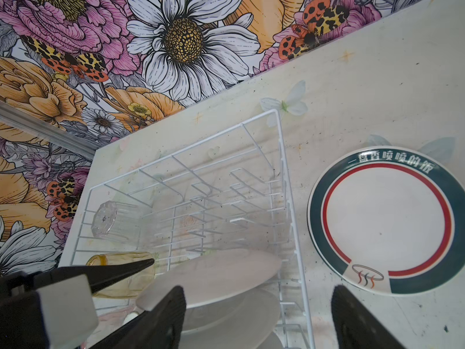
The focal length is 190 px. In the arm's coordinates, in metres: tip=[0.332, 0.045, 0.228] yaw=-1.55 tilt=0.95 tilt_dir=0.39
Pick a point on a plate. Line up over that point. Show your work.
Plate: pixel (392, 216)
Going straight down, the gripper lands at: (325, 279)
Error right in the image ≈ 0.095 m
Error up in the image ≈ 0.071 m
Image right, in the arm's axes = (cos(yaw), sin(yaw)) = (cos(-1.55), sin(-1.55)) = (0.021, -1.000)
Image up, in the arm's axes = (-sin(yaw), cos(yaw)) = (1.000, 0.021)
Move = error right × image right + error up × image up = 0.095 × (0.021, -1.000) + 0.071 × (1.000, 0.021) = (0.073, -0.094) m
Target = tip + move = (0.332, 0.045) + (0.073, -0.094) = (0.405, -0.049) m
Length of the move = √(0.073² + (-0.094)²) = 0.119 m
Already lined up (within 0.02 m)? 0.119 ≥ 0.02, so no
